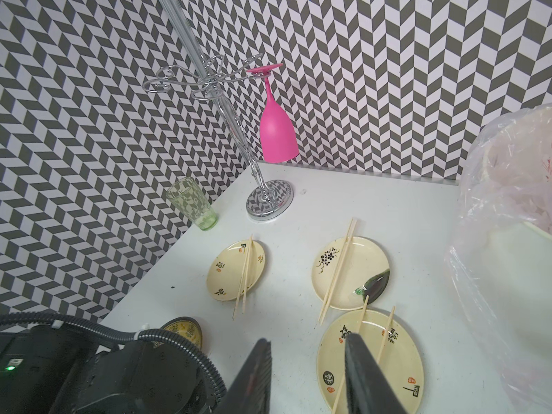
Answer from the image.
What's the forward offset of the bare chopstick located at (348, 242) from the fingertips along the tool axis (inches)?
The bare chopstick located at (348, 242): 14.4 in.
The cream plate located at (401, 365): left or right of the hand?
That's right.
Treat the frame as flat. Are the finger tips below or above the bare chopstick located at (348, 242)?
The finger tips appear below the bare chopstick located at (348, 242) in the frame.
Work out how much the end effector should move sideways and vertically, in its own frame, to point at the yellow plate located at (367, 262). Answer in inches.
It's 5.9 in right and 7.8 in down.
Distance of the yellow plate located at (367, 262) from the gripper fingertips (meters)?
My estimate: 0.403 m.
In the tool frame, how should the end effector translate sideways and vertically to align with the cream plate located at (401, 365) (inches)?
You'd move 6.2 in right and 9.7 in down.
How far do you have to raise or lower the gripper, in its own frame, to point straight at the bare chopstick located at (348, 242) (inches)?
Move the gripper 7.3 in down.
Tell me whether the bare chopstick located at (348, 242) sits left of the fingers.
no
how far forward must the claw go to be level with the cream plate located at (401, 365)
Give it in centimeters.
It's 15.0 cm.
